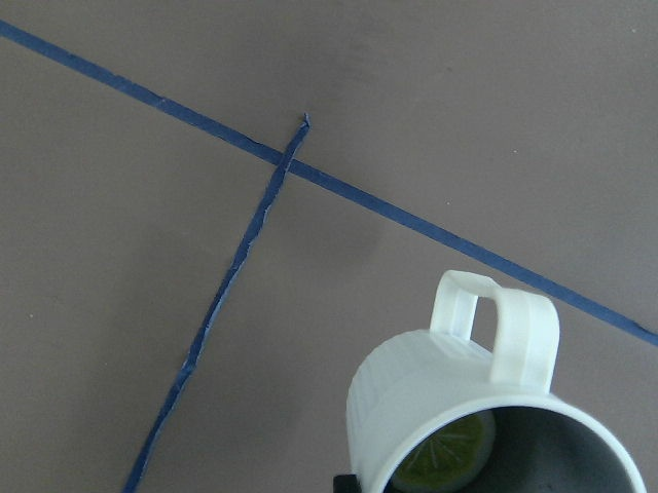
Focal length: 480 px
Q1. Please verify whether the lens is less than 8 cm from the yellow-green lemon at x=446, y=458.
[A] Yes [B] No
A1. B

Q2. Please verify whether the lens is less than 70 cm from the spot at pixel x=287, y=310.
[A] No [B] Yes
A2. B

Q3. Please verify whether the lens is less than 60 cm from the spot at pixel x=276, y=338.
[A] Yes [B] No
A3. A

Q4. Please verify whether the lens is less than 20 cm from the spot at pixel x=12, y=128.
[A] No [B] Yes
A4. A

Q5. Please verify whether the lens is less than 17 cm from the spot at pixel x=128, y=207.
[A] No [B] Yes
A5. A

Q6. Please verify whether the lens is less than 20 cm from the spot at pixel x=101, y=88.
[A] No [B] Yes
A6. A

